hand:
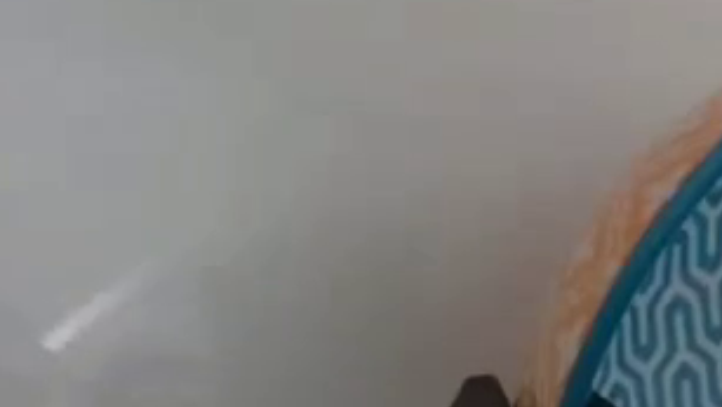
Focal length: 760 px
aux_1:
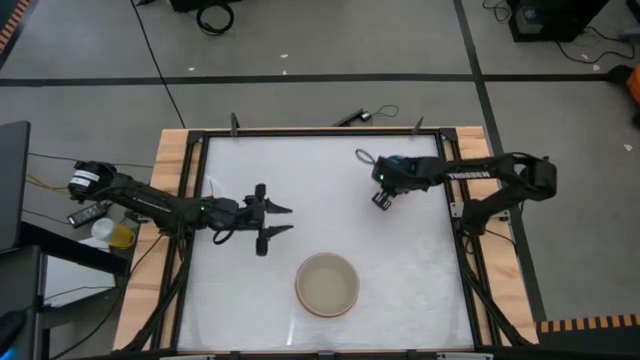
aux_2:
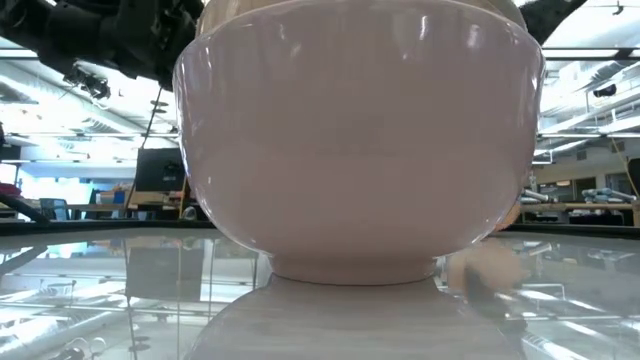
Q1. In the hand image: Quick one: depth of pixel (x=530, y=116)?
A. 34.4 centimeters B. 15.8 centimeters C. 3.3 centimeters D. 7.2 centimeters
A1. B. 15.8 centimeters

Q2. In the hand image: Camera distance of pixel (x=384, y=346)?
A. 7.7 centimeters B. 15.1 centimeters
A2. B. 15.1 centimeters

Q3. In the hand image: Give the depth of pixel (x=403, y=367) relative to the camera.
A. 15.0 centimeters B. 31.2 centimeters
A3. A. 15.0 centimeters

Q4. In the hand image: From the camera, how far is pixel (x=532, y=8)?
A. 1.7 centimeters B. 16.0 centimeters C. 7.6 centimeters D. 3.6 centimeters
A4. B. 16.0 centimeters

